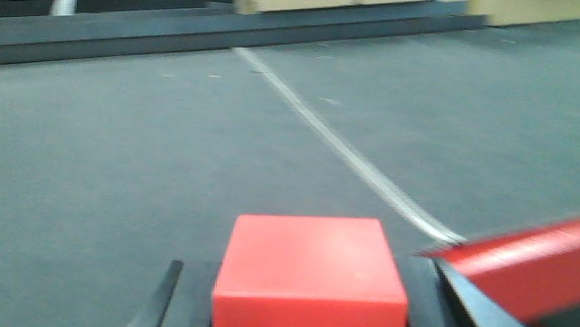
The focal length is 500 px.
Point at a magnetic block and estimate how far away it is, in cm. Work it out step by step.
Location: (309, 310)
Opposite edges: (211, 314), (406, 318)
Apparent span = √((406 − 211)² + (318 − 314)²) = 195 px
True span ≈ 3.4 cm
Distance from the camera = focal length × true span ÷ apparent span = 500 × 3.4 ÷ 195 = 8.7 cm
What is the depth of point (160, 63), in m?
1.12
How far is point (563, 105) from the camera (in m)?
0.93
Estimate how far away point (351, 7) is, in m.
1.31
